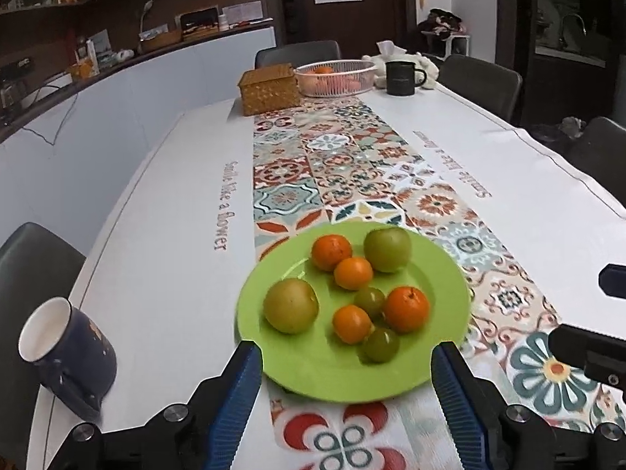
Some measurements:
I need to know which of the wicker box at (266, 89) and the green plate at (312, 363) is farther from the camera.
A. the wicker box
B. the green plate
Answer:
A
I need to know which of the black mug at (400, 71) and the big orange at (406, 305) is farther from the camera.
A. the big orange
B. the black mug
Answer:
B
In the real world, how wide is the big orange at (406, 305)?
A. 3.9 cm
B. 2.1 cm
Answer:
A
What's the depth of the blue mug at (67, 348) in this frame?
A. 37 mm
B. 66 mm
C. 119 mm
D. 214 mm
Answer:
D
